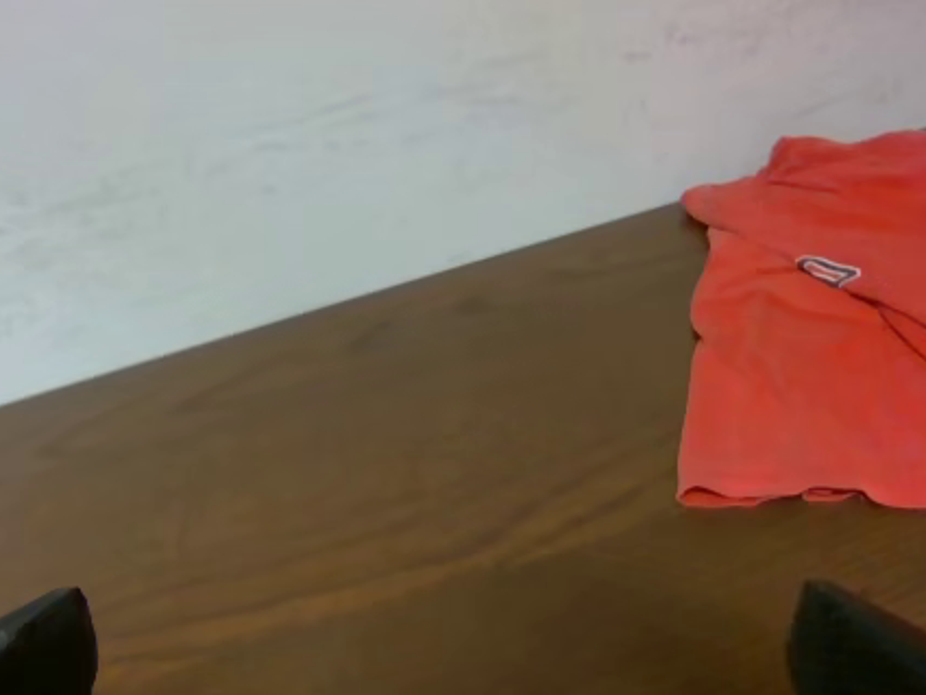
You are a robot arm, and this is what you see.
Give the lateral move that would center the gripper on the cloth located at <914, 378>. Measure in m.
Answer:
right 0.243 m
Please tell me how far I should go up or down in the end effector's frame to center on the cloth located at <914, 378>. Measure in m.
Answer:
down 0.075 m
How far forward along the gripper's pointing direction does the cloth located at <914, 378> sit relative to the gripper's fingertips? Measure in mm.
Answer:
259 mm
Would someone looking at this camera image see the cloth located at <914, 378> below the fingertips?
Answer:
no
